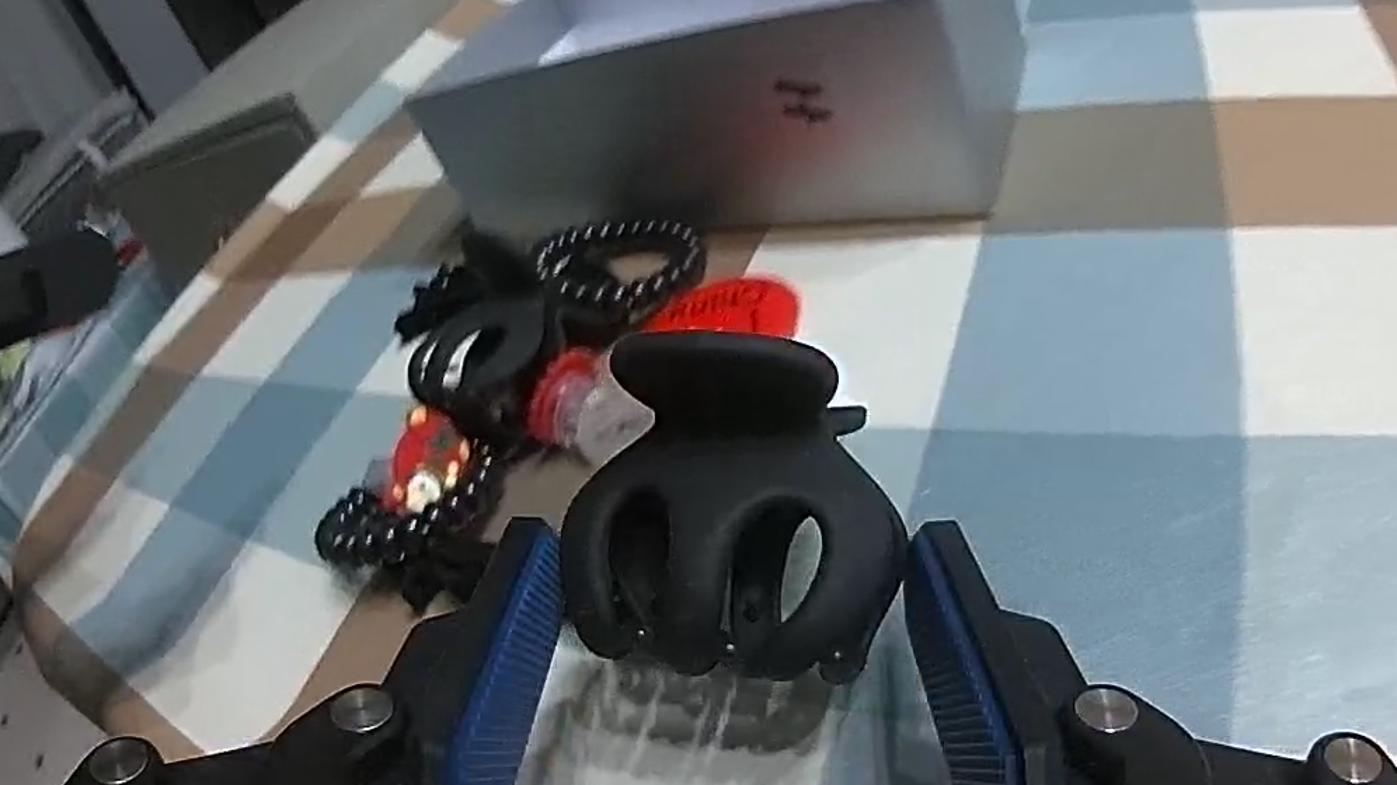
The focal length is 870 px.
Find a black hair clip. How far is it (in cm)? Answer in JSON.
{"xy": [679, 537], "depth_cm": 11.3}
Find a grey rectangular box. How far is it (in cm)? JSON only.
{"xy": [826, 63], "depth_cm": 20.4}
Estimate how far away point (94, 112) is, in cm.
145.3
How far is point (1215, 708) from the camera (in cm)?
10.9
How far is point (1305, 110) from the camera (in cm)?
20.4
